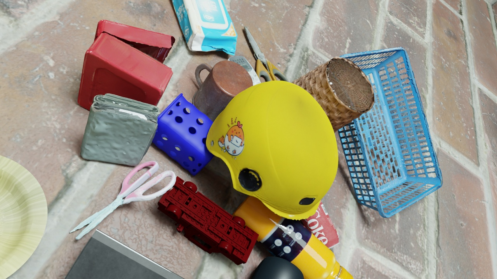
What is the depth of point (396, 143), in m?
0.804
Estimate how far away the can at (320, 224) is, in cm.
71.0
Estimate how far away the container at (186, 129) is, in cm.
64.1
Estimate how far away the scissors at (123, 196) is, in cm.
54.3
